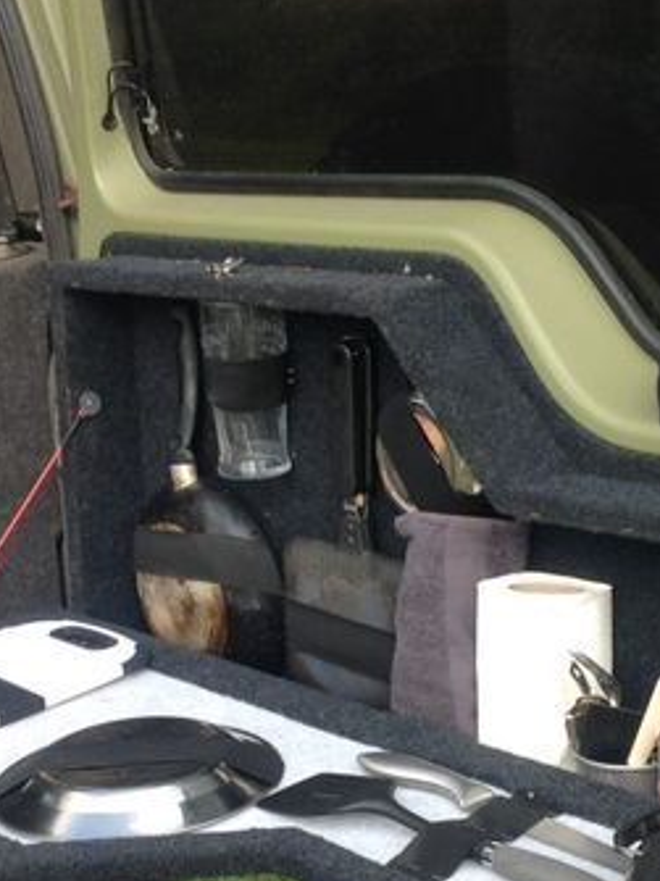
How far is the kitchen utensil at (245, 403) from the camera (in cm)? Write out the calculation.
Opposite edges: (241, 304), (252, 483)
Physical size across the line of sight ≈ 21.0 cm
Size in the image = √((252 - 241)² + (483 - 304)²) = 179 px
Focal length ≈ 1800 px
Distance = focal length · physical size / size in the image = 1800 · 21.0 / 179 = 211.2 cm
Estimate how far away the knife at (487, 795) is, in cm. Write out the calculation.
Opposite edges: (364, 752), (629, 864)
Physical size across the line of sight ≈ 25.6 cm
Size in the image = √((629 - 364)² + (864 - 752)²) = 288 px
Distance = focal length · physical size / size in the image = 1800 · 25.6 / 288 = 160.0 cm
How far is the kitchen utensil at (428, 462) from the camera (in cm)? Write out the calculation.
Opposite edges: (394, 395), (478, 517)
Physical size across the line of sight ≈ 16.0 cm
Size in the image = √((478 - 394)² + (517 - 395)²) = 148 px
Distance = focal length · physical size / size in the image = 1800 · 16.0 / 148 = 194.6 cm
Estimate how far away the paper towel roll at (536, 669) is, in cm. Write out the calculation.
Opposite edges: (544, 573), (544, 764)
Physical size across the line of sight ≈ 18.3 cm
Size in the image = 764 - 573 = 191 px
Distance = focal length · physical size / size in the image = 1800 · 18.3 / 191 = 172.5 cm
